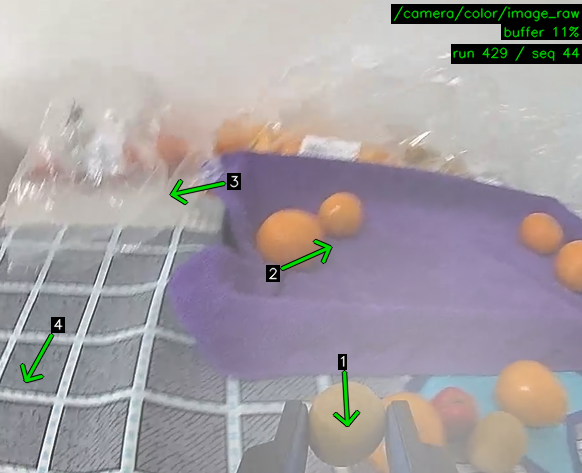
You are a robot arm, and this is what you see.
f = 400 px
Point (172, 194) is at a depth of 29cm.
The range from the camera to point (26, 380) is 16cm.
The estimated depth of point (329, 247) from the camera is 27cm.
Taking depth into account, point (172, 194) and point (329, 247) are 12cm apart.
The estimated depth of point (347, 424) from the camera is 10cm.
